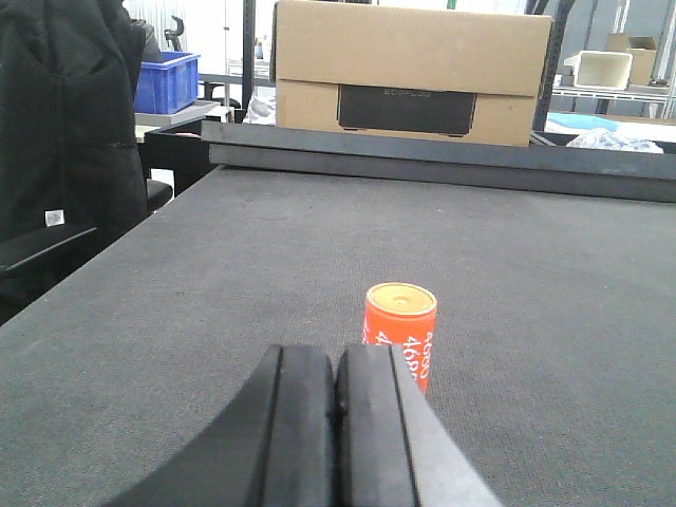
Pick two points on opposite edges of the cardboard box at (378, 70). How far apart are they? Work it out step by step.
True size: about 47.8 cm
Edge pixels: (274, 64), (540, 81)
Apparent size = sqrt((540 - 274)^2 + (81 - 64)^2) = 267 px
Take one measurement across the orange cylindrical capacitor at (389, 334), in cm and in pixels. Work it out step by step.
True size: about 4.3 cm
Edge pixels: (363, 331), (431, 339)
Apparent size = sqrt((431 - 363)^2 + (339 - 331)^2) = 68 px
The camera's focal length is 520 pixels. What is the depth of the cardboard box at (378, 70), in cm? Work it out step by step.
Depth = focal length * true size / apparent size = 520 * 47.8 / 267 = 93.1 cm
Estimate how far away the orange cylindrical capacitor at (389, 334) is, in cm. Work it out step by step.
Depth = focal length * true size / apparent size = 520 * 4.3 / 68 = 32.9 cm
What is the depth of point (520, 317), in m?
0.500
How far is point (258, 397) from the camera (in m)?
0.089
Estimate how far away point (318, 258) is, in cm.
60.3
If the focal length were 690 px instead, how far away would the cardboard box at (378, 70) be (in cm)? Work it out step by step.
Depth = focal length * true size / apparent size = 690 * 47.8 / 267 = 123.5 cm
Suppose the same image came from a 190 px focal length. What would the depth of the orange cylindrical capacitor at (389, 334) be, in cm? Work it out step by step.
Depth = focal length * true size / apparent size = 190 * 4.3 / 68 = 12.0 cm
